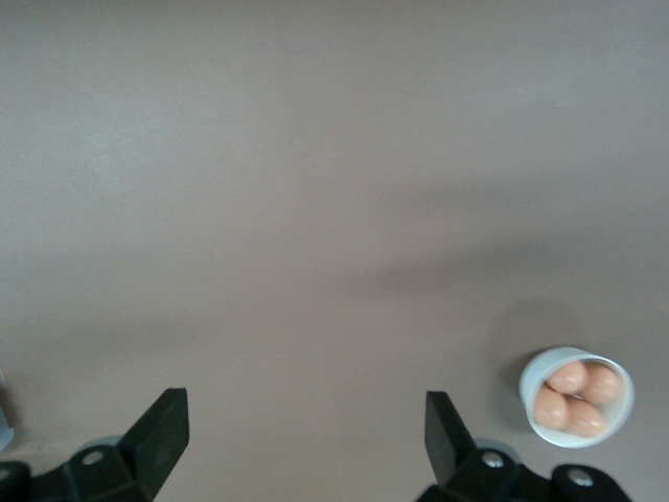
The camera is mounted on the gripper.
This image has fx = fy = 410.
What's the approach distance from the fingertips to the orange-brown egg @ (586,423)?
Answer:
About 26.0 cm.
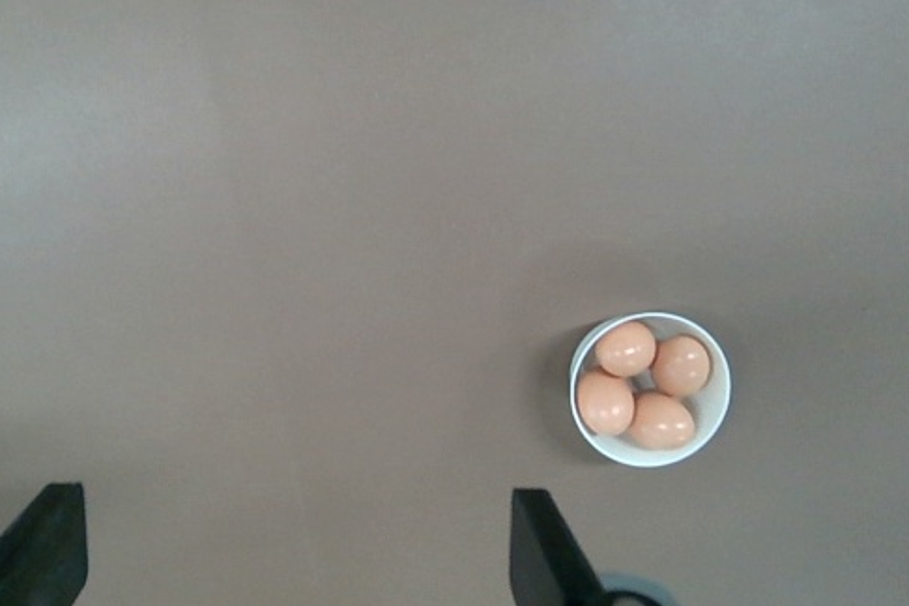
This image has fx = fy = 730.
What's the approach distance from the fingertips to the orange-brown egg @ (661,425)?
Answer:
About 34.7 cm.
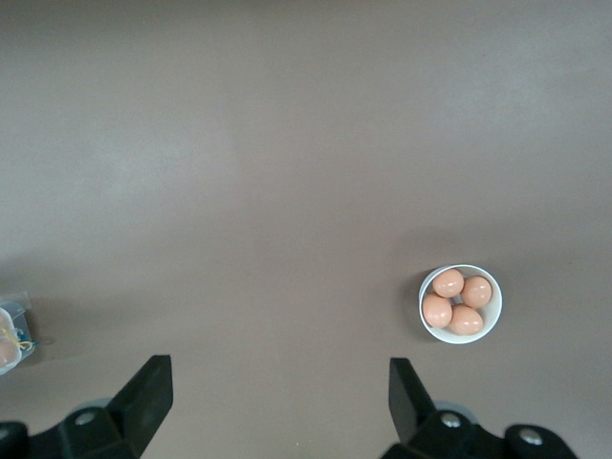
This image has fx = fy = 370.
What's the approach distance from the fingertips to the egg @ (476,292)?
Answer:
About 35.1 cm.
